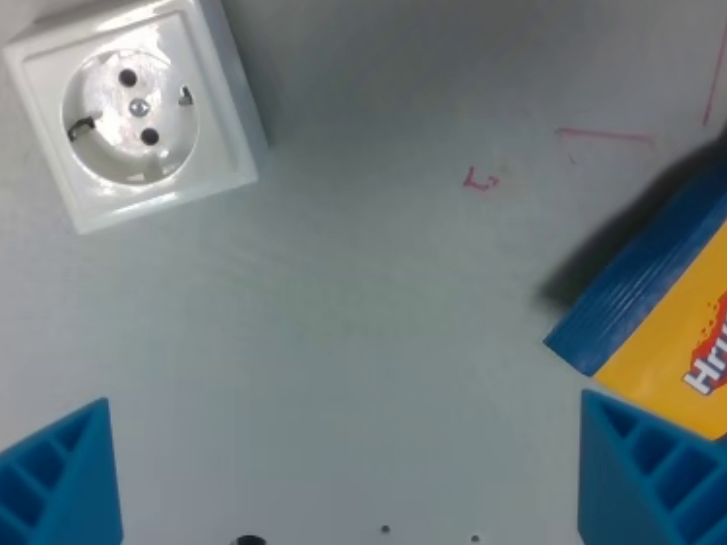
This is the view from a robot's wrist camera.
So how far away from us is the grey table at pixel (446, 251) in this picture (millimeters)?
Close to 424 mm.
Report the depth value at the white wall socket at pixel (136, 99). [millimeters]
Roughly 367 mm from the viewpoint.
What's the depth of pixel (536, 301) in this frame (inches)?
Depth: 17.0 in.
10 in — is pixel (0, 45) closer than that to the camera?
Nope
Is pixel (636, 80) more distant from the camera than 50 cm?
Nope
